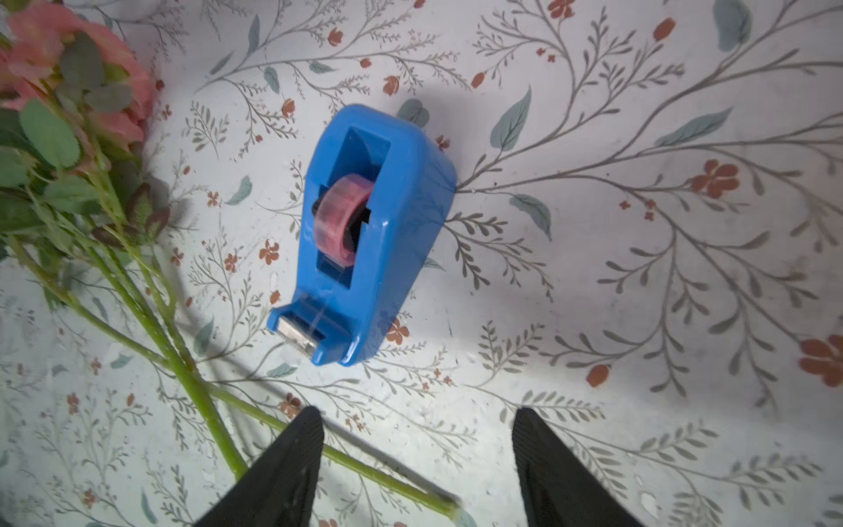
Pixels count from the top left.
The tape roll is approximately 1.9 cm in width.
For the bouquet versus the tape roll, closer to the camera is the tape roll.
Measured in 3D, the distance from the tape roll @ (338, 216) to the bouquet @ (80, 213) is 24.6 cm.
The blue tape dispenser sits 12.4 cm from the camera.
